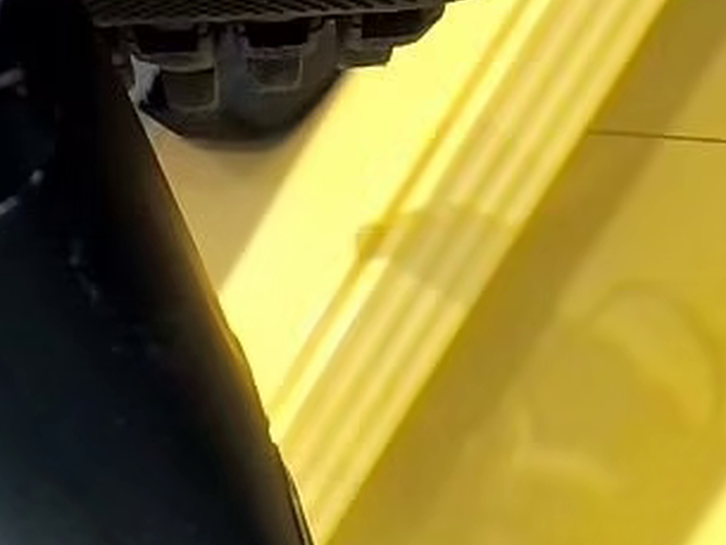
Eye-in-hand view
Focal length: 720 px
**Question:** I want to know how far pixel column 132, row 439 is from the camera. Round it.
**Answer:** 6 centimetres

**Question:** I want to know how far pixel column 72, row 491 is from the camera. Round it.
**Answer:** 6 centimetres

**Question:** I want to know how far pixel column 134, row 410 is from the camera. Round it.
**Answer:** 6 centimetres

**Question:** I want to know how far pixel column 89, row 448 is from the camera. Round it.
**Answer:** 6 centimetres

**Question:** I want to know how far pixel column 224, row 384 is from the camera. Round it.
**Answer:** 7 centimetres

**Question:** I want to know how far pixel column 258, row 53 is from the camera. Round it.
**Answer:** 10 centimetres

